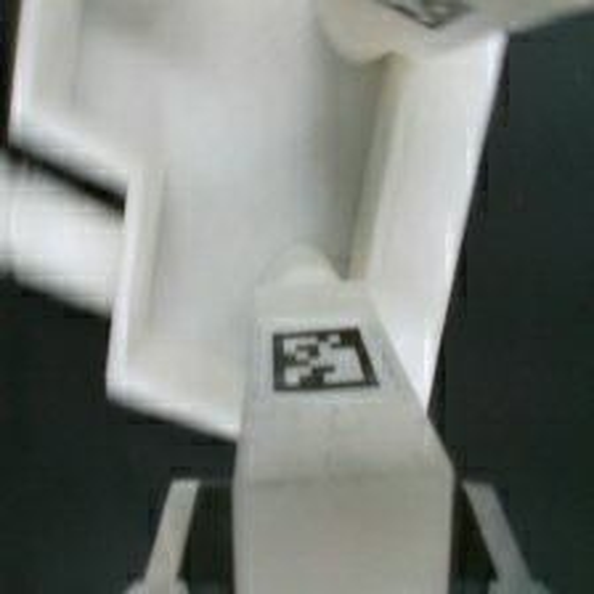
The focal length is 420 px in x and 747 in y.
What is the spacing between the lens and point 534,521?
0.547 ft

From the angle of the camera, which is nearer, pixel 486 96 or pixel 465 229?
pixel 486 96

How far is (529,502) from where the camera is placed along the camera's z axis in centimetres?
16.6

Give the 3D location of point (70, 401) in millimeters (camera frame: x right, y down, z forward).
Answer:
(-81, 22, 147)

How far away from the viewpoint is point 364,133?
14.4 cm

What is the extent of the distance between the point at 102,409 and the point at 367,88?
4.39 inches

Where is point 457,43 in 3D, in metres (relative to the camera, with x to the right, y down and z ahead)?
(0.035, -0.031, 0.093)

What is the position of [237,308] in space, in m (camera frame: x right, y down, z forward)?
(-0.023, 0.003, 0.147)

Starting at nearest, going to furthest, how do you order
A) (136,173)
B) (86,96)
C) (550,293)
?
(136,173) < (86,96) < (550,293)

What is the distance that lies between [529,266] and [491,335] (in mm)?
19

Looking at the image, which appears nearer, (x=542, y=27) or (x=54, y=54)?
(x=54, y=54)

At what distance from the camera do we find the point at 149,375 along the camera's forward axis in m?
0.120

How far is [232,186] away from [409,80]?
6.1cm

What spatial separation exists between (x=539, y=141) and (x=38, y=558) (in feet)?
0.655

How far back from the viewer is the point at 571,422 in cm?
16.3

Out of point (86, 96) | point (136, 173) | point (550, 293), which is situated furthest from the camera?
point (550, 293)

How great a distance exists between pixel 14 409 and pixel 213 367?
7.1 centimetres

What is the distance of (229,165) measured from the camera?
0.141m

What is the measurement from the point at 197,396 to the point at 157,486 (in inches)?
1.74

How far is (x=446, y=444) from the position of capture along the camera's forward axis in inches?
6.29

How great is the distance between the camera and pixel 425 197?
120 mm

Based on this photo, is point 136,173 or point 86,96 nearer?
point 136,173

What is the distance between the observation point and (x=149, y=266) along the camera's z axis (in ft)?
0.454
